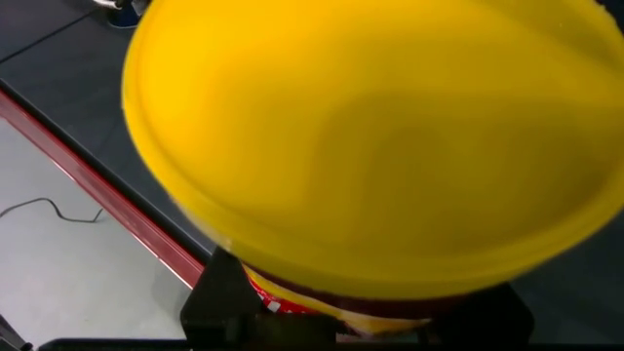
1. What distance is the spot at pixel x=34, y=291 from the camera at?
~1145 mm
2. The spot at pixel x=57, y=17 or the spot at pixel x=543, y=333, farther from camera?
the spot at pixel x=57, y=17
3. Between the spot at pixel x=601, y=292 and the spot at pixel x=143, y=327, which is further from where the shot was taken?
the spot at pixel x=143, y=327
